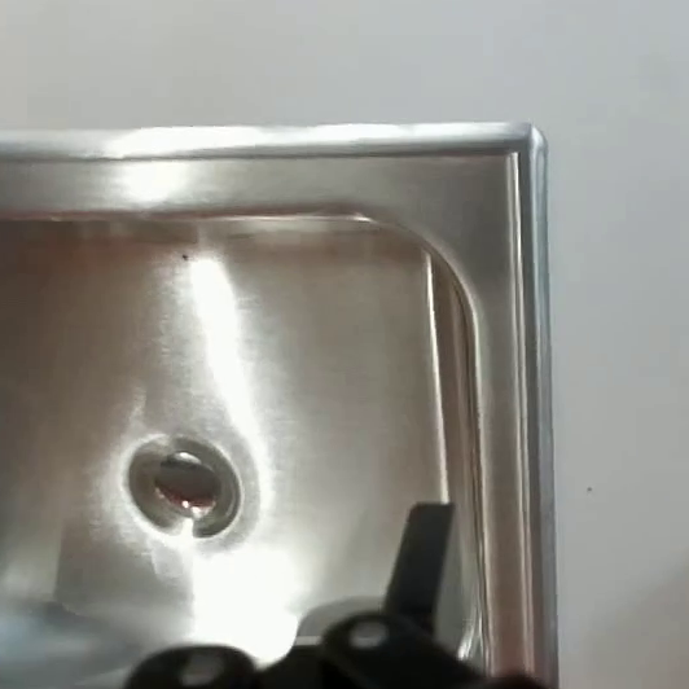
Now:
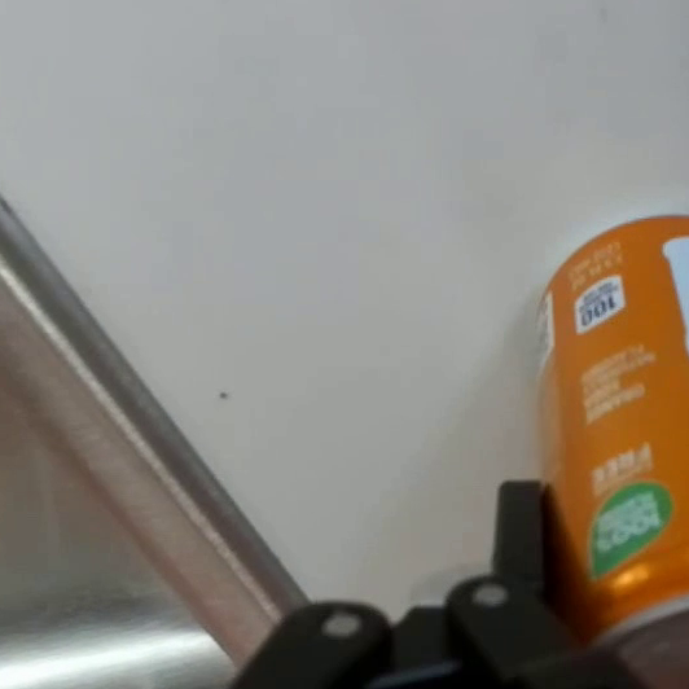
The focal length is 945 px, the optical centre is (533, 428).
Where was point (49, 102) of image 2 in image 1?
[615, 322]
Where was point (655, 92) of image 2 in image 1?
out of view
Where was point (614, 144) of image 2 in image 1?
out of view
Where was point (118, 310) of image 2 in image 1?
[579, 424]
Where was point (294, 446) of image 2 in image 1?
[622, 529]
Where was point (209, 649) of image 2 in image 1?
hidden
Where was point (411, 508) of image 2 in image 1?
[664, 589]
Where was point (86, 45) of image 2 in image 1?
[649, 306]
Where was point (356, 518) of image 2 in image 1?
[629, 585]
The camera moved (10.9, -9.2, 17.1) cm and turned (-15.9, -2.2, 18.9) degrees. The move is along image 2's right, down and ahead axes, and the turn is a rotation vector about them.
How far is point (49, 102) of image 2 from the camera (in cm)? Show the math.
Match in image 1: (615, 322)
Lens distortion: small
With the camera's turn undone = (615, 322) rotated by (15.9, 2.2, -18.9) degrees = (572, 15)
Disparity in x = 572 - 49 = 523 px
Pixels from centre = 572 - 533 = 39 px
Depth = (focal length * move right - pixels from centre * move ahead) / disparity = (945 * 10.9 - 39 * 17.1) / 523 = (10300.5 - 666.9) / 523 = 9633.6 / 523 = 18.4 cm
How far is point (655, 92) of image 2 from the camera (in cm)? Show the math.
Match in image 1: out of view, so can't triangulate
Depth ≈ 18.4 cm
